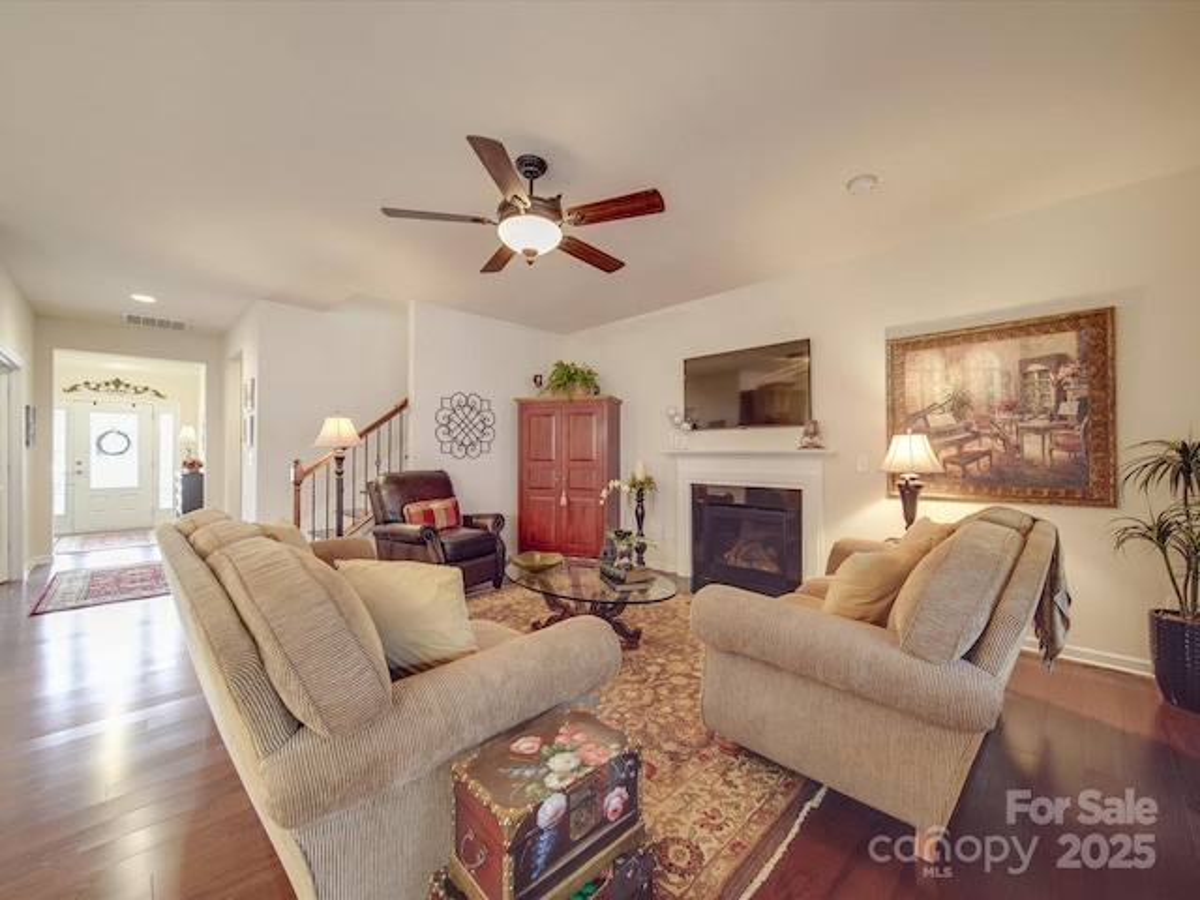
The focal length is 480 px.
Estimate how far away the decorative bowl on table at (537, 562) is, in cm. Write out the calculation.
Endpoints: (509, 559), (563, 562)
Actual size: about 35.1 cm
Apparent size = sqrt((563 - 509)^2 + (562 - 559)^2) = 54 px
Depth = focal length * actual size / apparent size = 480 * 35.1 / 54 = 312.0 cm
